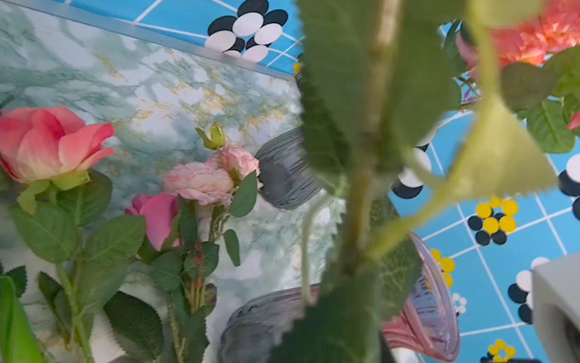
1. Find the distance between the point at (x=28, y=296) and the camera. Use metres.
0.298 m
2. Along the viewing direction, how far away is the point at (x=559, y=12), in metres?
0.244 m
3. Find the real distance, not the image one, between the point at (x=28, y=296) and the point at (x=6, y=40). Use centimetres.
22.5 cm
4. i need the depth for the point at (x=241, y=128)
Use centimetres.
58.4 cm
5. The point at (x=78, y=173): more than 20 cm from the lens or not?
yes
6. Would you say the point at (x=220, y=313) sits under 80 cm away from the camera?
yes
